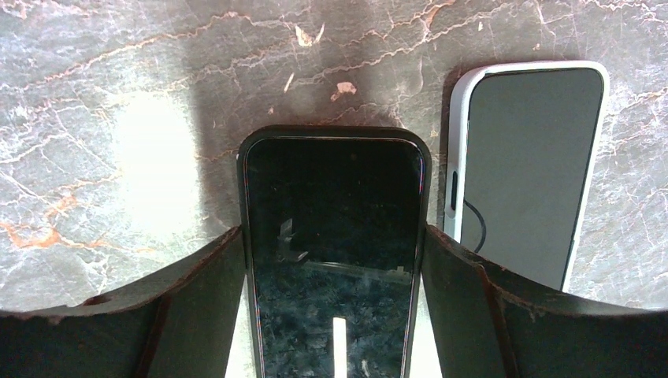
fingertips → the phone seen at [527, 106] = 100 mm.
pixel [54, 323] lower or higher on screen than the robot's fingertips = Lower.
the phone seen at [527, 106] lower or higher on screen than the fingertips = Higher.
